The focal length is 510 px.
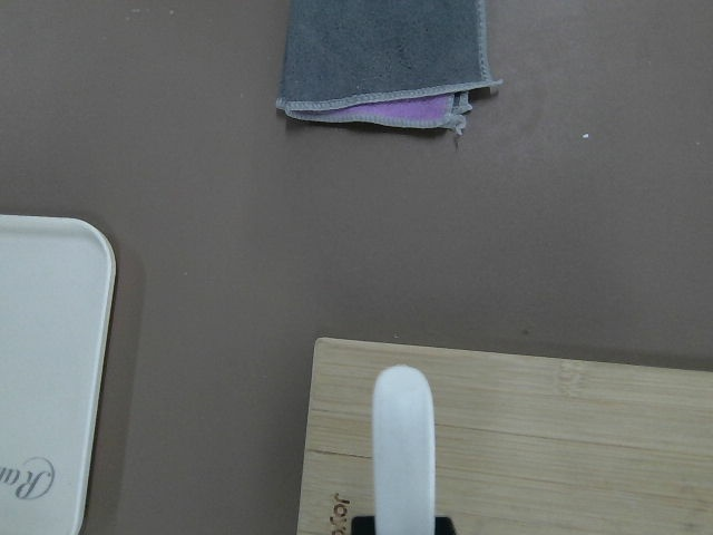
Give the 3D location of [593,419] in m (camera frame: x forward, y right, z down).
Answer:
(0.274, 0.125, 0.082)

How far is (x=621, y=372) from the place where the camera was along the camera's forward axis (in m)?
0.275

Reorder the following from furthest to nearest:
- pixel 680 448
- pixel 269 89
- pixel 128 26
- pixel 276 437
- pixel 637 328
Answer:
pixel 128 26 → pixel 269 89 → pixel 276 437 → pixel 637 328 → pixel 680 448

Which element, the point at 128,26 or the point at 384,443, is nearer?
the point at 384,443

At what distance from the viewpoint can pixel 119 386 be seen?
33.6 centimetres

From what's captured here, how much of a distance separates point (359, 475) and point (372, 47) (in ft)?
0.854

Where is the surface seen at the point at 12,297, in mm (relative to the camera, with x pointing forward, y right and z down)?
(354, -238, 21)

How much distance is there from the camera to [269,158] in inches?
13.37

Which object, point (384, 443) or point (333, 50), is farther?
point (333, 50)

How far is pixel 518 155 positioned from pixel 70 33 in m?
0.330

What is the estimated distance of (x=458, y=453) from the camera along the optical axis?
282mm

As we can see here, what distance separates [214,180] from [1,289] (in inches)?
6.64

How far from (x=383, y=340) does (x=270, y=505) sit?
0.121 meters

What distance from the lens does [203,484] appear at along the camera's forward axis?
1.048 feet

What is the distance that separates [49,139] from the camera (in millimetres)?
367

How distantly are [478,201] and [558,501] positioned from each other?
0.566 ft

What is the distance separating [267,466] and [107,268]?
0.548 feet

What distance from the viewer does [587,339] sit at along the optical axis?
0.968 ft

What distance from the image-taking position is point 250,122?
1.132ft

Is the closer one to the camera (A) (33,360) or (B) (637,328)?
(B) (637,328)

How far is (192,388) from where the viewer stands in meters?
0.328

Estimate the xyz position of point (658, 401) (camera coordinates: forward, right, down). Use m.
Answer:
(0.271, 0.158, 0.072)

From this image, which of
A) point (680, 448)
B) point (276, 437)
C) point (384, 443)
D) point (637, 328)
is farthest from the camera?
point (276, 437)
